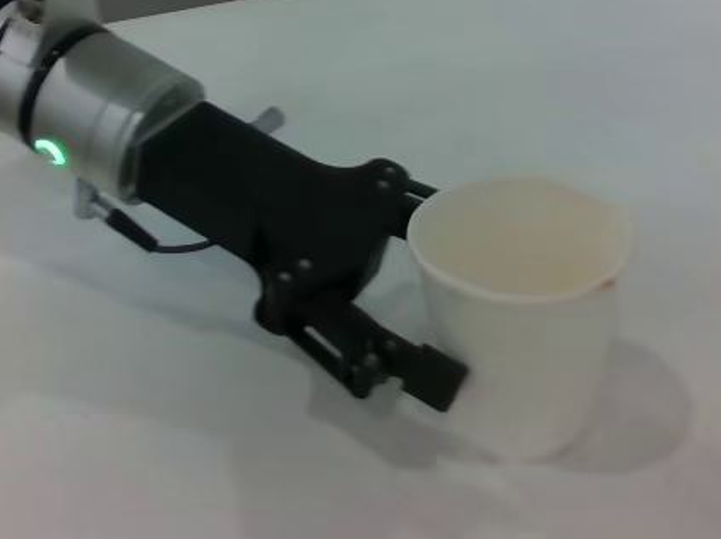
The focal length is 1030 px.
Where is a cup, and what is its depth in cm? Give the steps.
Pixel: (523, 257)
Opposite edges: (481, 448), (530, 178)
Span in the image = √((530 - 481)² + (448 - 178)²) = 274 px
Real span ≈ 10.2 cm
Depth = focal length · real span / span in the image = 1030 · 10.2 / 274 = 38.3 cm
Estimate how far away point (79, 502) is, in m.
0.38
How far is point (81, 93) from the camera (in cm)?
37.4
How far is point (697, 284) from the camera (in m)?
0.46
